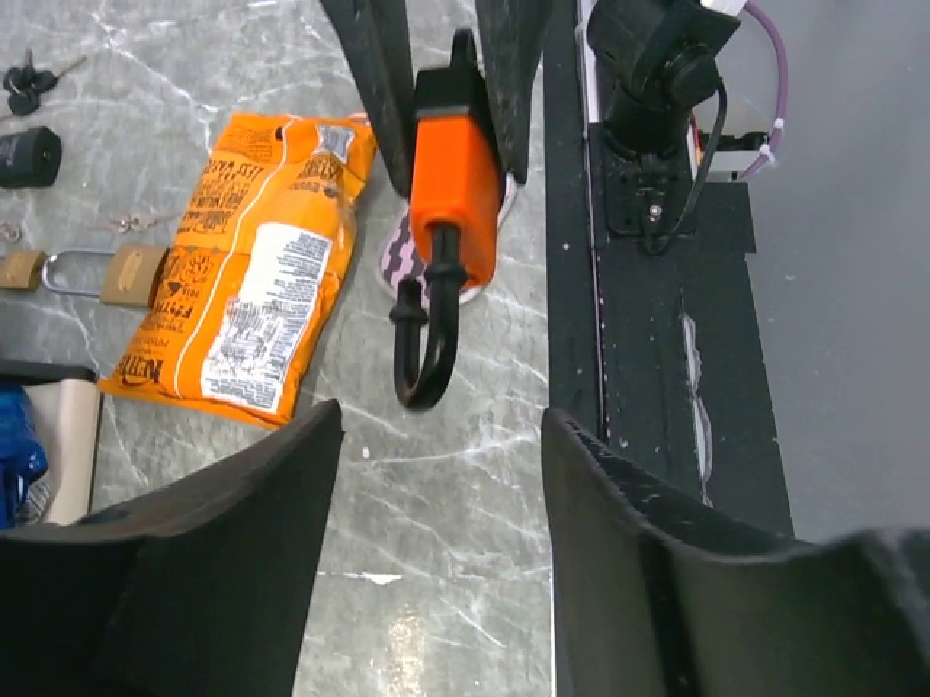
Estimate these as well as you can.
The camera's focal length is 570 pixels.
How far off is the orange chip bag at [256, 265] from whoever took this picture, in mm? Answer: Approximately 442 mm
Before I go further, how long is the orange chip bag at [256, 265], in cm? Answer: Approximately 25.7 cm
